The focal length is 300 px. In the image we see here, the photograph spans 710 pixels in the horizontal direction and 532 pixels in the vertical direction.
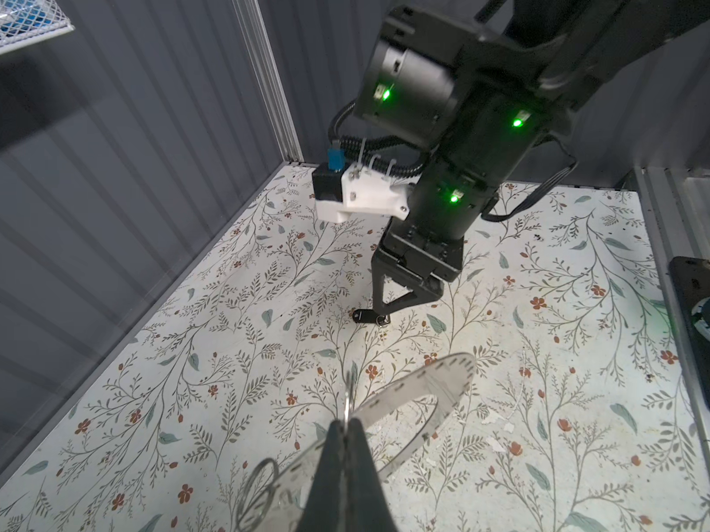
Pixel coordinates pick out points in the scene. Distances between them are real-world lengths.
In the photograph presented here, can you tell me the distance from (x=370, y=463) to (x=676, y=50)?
65.5cm

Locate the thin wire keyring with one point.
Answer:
[349,396]

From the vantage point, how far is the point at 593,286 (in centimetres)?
41.1

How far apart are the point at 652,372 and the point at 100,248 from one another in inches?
28.92

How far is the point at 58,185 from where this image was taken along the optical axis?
38.8 cm

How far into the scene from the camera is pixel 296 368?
1.307 ft

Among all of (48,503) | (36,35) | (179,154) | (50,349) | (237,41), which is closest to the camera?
(36,35)

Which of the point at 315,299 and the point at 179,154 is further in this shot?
the point at 179,154

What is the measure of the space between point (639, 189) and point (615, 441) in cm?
41.1

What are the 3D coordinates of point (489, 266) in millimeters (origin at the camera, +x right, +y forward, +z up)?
(200, 456, -1)

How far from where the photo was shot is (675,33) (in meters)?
0.151

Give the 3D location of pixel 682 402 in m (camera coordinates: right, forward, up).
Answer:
(0.329, 0.313, -0.128)

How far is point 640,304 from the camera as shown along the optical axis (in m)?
0.383

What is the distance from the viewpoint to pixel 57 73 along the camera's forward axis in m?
0.367

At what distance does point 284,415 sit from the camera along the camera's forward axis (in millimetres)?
362

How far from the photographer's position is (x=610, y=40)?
0.144 m

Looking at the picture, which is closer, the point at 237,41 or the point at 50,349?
the point at 50,349

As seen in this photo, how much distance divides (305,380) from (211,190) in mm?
437
